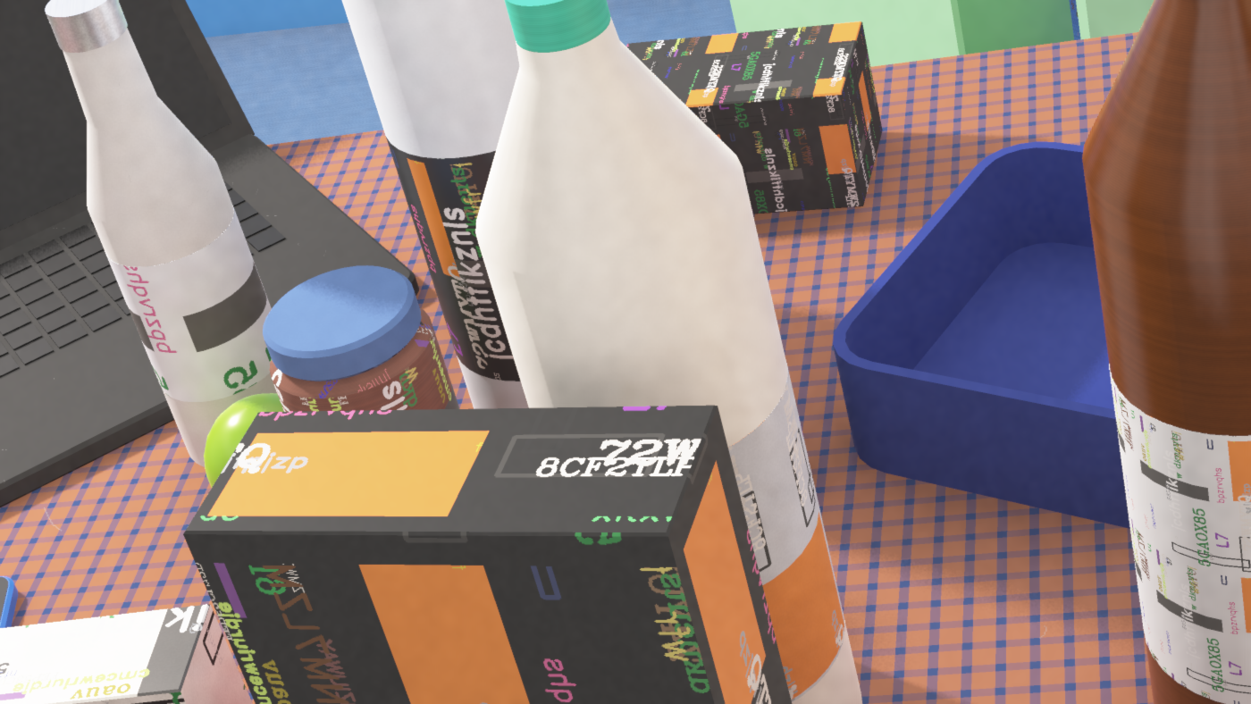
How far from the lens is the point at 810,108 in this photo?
1.128m

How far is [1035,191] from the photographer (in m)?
1.074

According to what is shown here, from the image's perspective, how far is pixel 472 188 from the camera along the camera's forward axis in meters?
0.969

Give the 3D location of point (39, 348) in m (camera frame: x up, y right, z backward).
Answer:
(0.002, -0.298, -1.195)

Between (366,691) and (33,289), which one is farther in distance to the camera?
(33,289)

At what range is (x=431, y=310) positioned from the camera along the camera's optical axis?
1167 millimetres

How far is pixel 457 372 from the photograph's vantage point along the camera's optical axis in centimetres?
111.6

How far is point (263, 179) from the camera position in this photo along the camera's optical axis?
1294 millimetres

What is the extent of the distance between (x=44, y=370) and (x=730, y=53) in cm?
38.0

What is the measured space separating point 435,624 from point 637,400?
0.099 metres

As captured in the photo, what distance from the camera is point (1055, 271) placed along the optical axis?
106.9 cm

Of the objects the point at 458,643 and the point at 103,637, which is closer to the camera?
the point at 458,643

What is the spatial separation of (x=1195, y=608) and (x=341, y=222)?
599 mm

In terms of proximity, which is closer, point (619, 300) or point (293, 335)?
point (619, 300)

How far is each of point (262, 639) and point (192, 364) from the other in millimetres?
353

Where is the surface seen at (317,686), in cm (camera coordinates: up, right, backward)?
(-10.4, -9.6, -73.1)

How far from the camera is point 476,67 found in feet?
3.077
